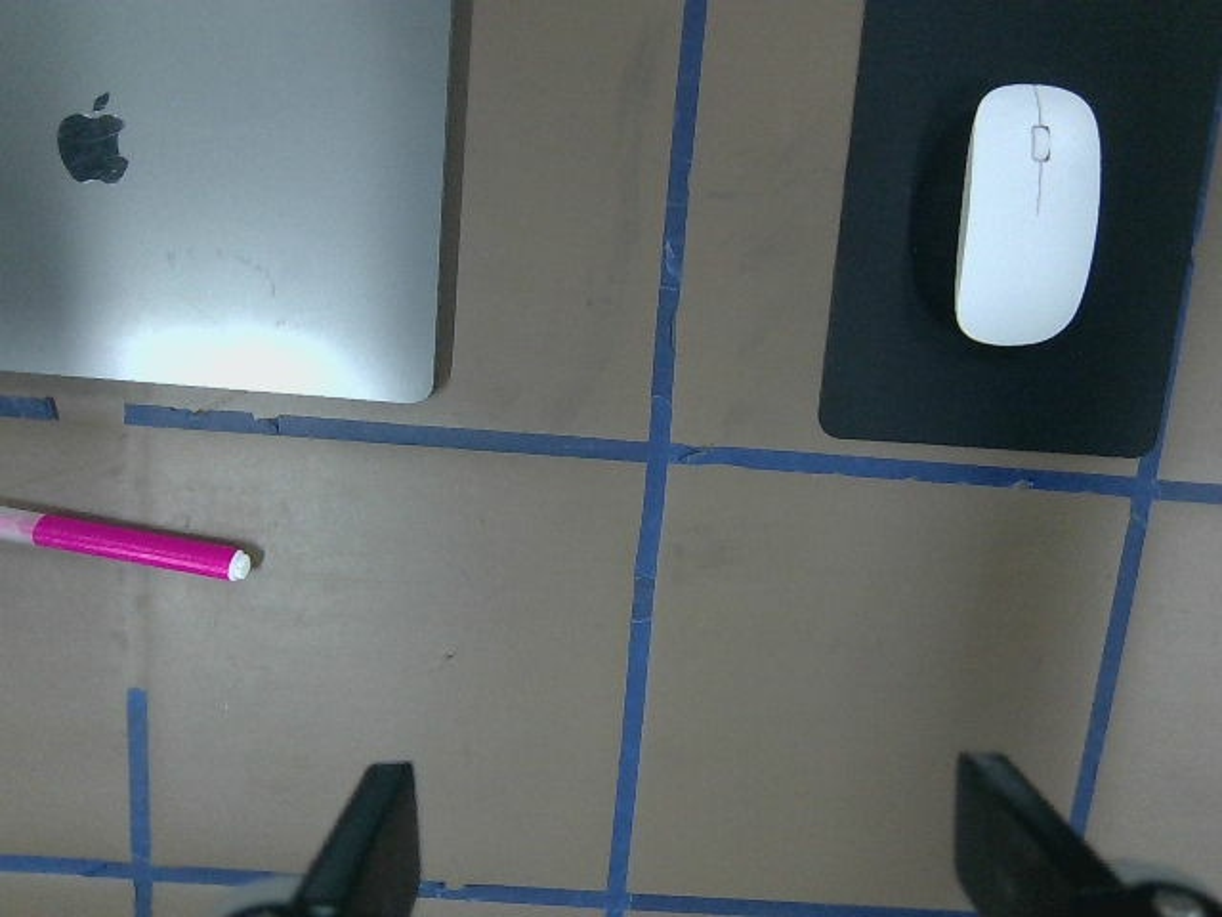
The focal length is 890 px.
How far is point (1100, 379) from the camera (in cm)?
41.9
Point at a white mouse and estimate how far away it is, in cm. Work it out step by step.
Location: (1028, 213)
Edges: (1017, 346), (1043, 84)
Span in the image = sqrt((1043 - 1017)^2 + (346 - 84)^2) = 263 px
Real span ≈ 11.3 cm
Depth = focal length * real span / span in the image = 890 * 11.3 / 263 = 38.2 cm
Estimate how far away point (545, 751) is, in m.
0.450
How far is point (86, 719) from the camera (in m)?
0.443
